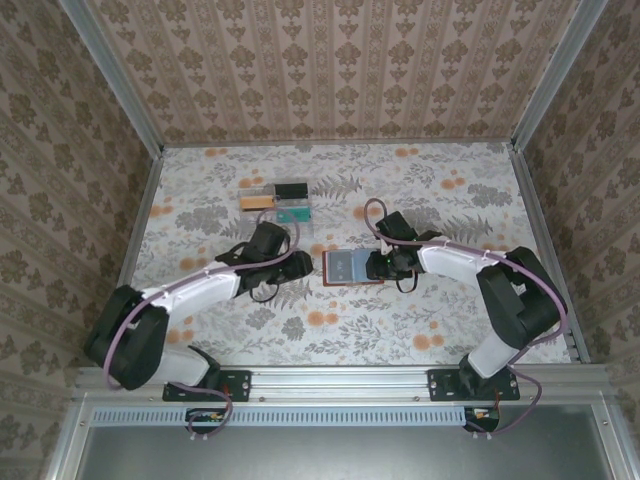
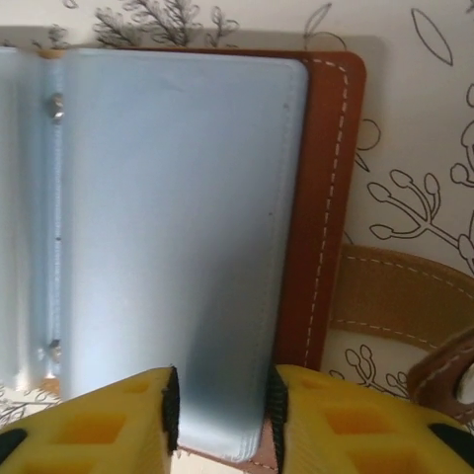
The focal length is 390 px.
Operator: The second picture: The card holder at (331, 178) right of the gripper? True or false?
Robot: true
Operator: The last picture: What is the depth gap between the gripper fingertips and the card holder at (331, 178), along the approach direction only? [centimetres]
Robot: approximately 1.3 cm
